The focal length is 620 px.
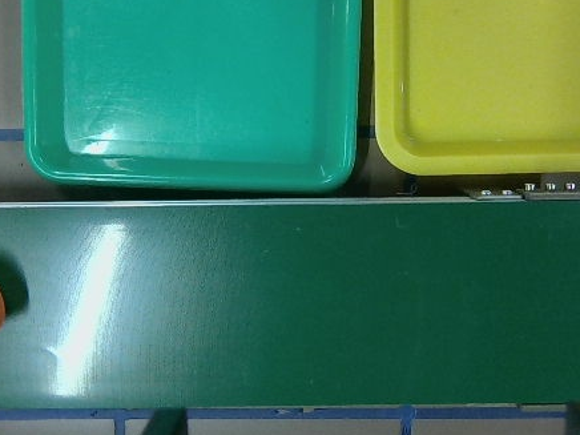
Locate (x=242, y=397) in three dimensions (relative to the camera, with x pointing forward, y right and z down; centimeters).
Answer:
(45.8, -3.4, 13.0)

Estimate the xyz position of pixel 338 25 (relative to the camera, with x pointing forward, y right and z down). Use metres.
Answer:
(0.464, 0.037, -0.146)

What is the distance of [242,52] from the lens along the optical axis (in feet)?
1.581

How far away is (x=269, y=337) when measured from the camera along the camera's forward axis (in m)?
0.449

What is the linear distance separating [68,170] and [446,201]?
28.8 cm

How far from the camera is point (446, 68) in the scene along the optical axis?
475 millimetres

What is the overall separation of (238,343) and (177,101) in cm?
19.4

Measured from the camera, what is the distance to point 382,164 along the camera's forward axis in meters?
0.491

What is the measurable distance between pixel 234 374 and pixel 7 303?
0.560ft

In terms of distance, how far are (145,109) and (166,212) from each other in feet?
0.339

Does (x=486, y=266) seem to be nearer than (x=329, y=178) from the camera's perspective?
Yes

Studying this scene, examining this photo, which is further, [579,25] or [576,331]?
[579,25]

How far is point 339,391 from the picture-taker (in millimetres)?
452

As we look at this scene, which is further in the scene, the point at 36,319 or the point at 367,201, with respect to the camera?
the point at 36,319

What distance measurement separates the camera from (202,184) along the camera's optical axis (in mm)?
483

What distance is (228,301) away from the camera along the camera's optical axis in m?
0.446

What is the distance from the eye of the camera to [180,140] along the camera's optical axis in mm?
497

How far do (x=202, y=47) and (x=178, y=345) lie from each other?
8.93 inches

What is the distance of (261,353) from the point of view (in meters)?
0.451

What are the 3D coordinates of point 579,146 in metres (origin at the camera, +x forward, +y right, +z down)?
(0.466, 0.224, -0.055)

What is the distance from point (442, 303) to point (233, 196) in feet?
0.597
